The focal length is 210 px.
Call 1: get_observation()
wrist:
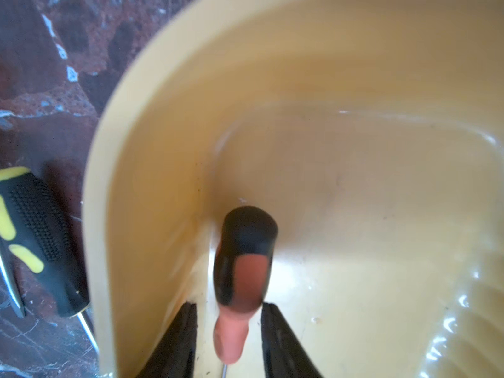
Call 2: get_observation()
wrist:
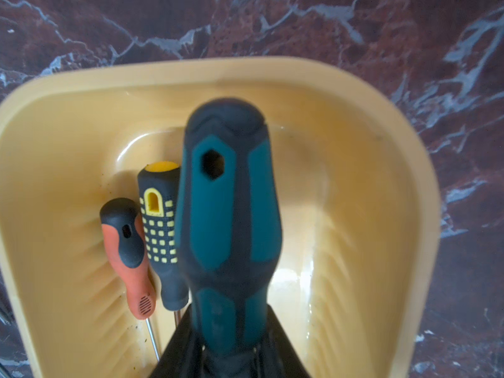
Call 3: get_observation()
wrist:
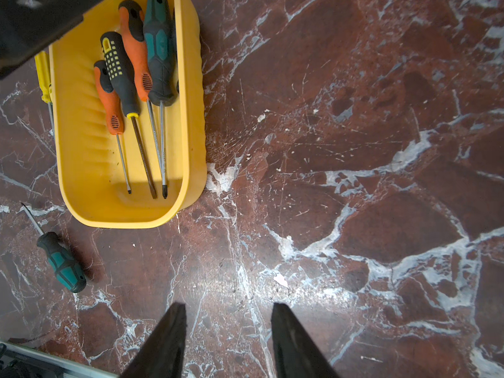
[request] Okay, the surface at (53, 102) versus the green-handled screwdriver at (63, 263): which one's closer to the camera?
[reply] The surface at (53, 102).
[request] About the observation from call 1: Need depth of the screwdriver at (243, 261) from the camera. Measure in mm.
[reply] 83 mm.
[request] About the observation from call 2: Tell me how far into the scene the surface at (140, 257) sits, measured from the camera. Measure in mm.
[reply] 128 mm.
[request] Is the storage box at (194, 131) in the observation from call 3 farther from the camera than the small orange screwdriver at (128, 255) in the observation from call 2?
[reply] Yes.
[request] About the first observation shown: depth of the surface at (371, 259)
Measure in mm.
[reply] 115 mm.
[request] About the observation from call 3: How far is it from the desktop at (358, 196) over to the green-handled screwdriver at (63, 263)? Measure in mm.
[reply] 382 mm.
